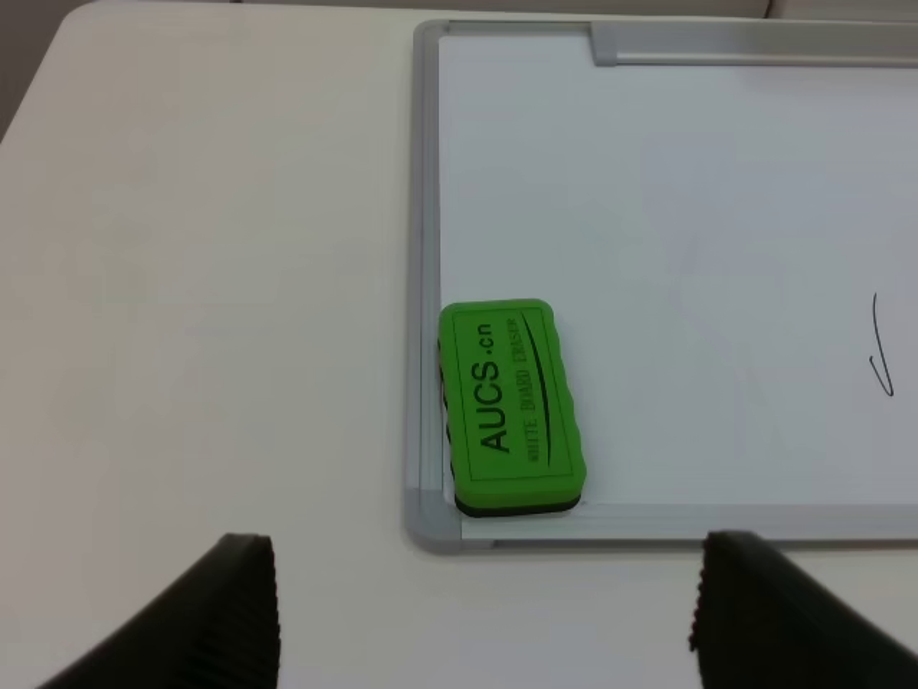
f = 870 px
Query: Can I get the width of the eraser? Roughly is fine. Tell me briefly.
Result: Around 6cm, I'd say.
